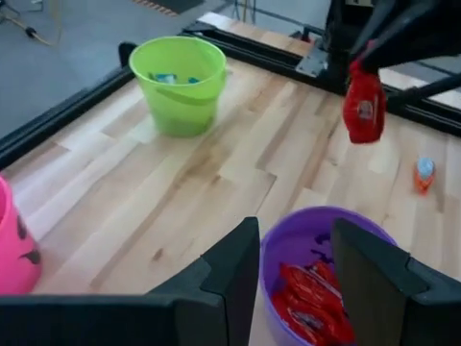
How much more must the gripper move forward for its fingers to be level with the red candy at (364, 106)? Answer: That'd be 12.9 cm.
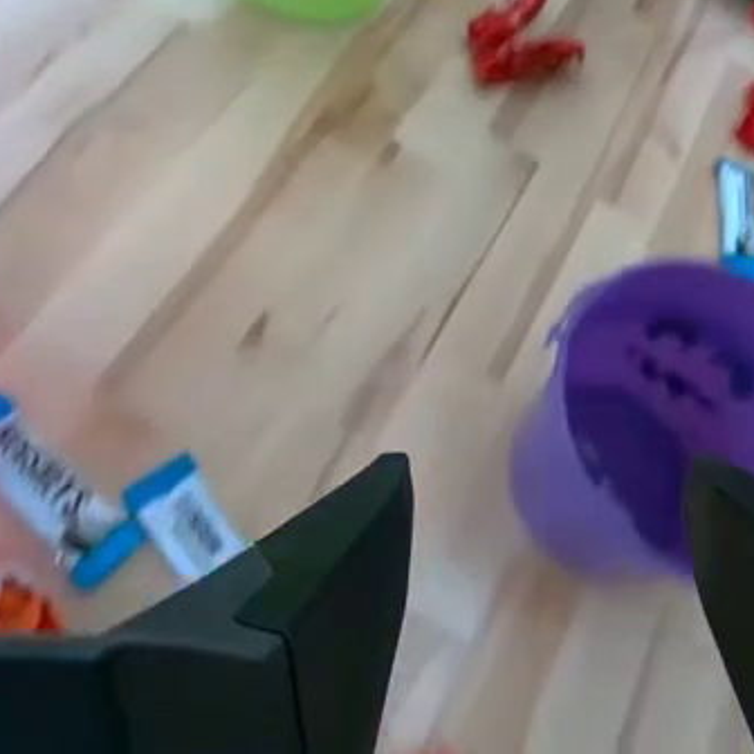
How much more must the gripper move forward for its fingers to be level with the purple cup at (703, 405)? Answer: That'd be 26.8 cm.
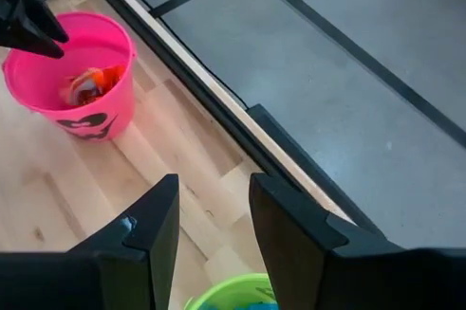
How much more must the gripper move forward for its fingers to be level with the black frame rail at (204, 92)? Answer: That'd be 34.9 cm.
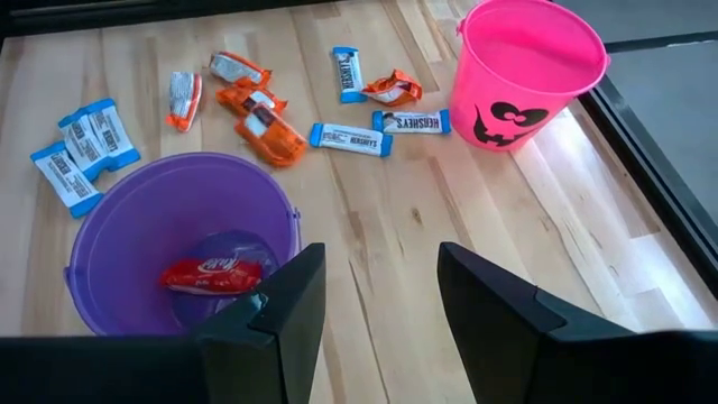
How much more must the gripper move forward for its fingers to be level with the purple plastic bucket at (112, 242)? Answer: That'd be 14.2 cm.
